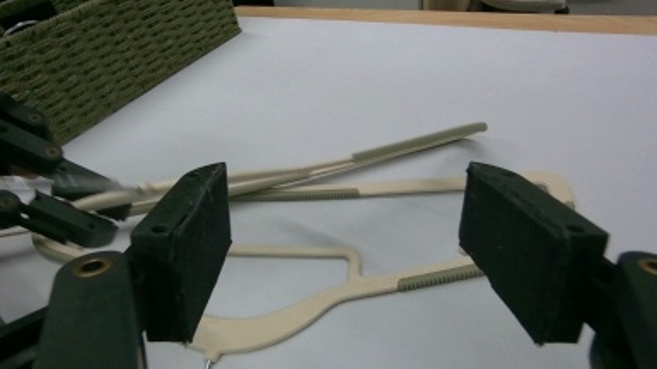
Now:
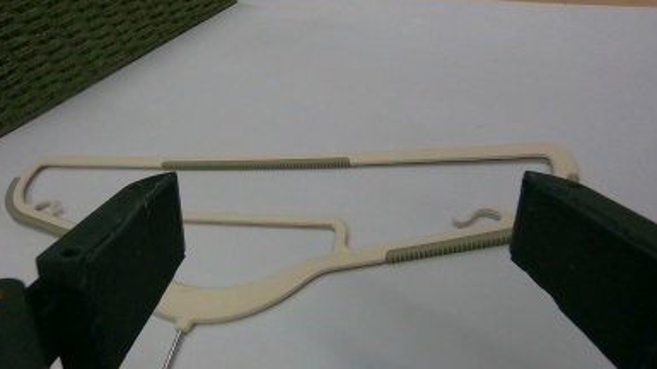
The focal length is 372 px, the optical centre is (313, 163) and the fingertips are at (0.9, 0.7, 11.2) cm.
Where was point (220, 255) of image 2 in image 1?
[244, 286]
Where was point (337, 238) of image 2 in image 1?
[351, 267]
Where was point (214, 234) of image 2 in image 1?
[237, 266]
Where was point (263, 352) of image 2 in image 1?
out of view
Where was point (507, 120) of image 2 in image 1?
[506, 149]
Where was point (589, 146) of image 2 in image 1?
[583, 173]
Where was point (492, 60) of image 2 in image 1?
[488, 89]
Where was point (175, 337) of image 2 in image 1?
[204, 366]
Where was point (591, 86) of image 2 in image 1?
[583, 113]
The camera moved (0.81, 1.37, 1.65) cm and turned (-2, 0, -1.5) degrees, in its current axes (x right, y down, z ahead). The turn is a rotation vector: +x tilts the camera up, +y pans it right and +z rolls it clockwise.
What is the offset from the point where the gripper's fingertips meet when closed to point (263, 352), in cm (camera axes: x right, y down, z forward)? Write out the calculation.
Same point in image 1: out of view, so can't triangulate
Depth ≈ 17.2 cm
Right of the camera = (x − centre x) × depth ÷ focal length = (263 − 313) × 17.2 ÷ 372 = -2.3 cm
Down from the camera = (y − centre y) × depth ÷ focal length = (352 − 163) × 17.2 ÷ 372 = 8.7 cm
From the fingertips = (right, down, depth) − fingertips = (-2.3, 8.7, 17.2) − (0.9, 0.7, 11.2) = (-3.2, 8.0, 6.0) cm
Between the fingers? no
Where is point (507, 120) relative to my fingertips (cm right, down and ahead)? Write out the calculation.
Same point in image 1: (506, 149)
Lens distortion: small
With the camera's turn undone = (506, 149) rotated by (2, 0, 1.5) degrees = (507, 141)
Disparity in y = 141 − 120 = 21 px
Pixels from centre = 141 − 163 = -22 px
Depth = (focal length × move down − pixels from centre × move ahead) ÷ disparity = (372 × 1.37 − (-22) × 1.65) ÷ 21 = (509.64 − (-36.3)) ÷ 21 = 545.94 ÷ 21 = 26.0 cm
Right of the camera = (x − centre x) × depth ÷ focal length = (507 − 313) × 26.0 ÷ 372 = 13.6 cm
Down from the camera = (y − centre y) × depth ÷ focal length = (120 − 163) × 26.0 ÷ 372 = -3.0 cm
From the fingertips = (right, down, depth) − fingertips = (13.6, -3.0, 26.0) − (0.9, 0.7, 11.2) = (12.7, -3.7, 14.8) cm
Between the fingers? no
